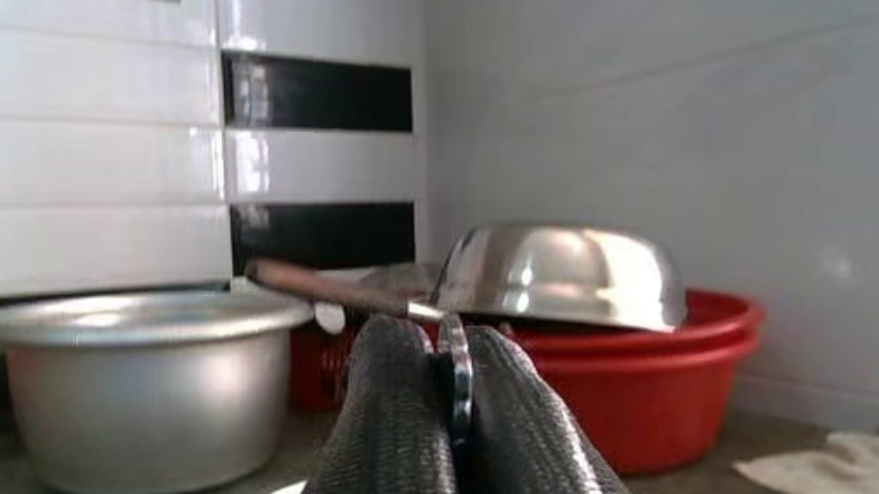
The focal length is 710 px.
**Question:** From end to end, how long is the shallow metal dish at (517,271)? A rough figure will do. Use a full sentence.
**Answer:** The object referred to as the shallow metal dish at (517,271) is roughly 18 cm long.

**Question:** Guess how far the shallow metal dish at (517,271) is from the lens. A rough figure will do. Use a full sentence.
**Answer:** Relative to the camera, the shallow metal dish at (517,271) sits at a depth of 53 cm.

